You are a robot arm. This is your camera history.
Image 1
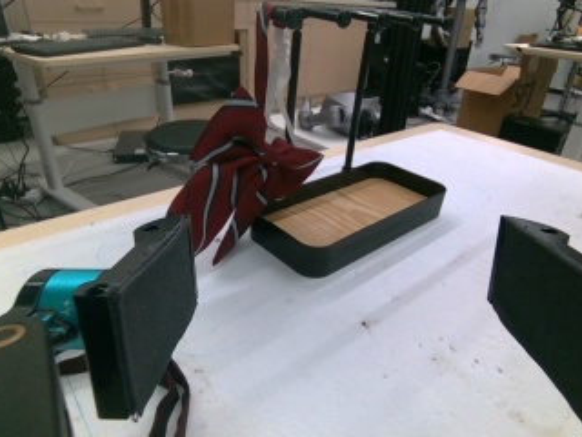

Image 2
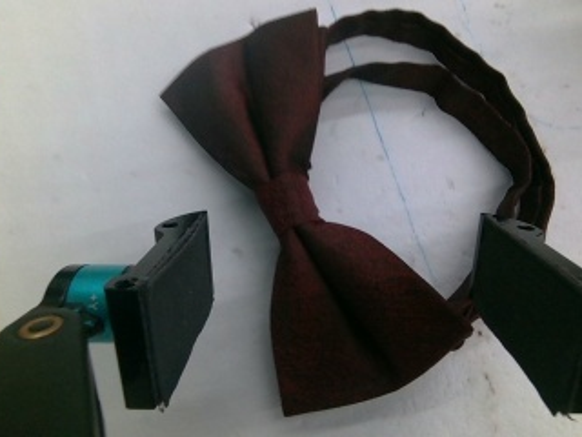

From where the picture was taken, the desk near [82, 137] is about 137 mm away.
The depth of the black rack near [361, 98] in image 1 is 401 mm.
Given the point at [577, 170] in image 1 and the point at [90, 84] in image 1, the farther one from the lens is the point at [90, 84] in image 1.
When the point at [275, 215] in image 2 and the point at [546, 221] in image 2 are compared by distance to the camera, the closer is the point at [275, 215] in image 2.
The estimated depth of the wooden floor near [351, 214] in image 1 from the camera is 393 mm.
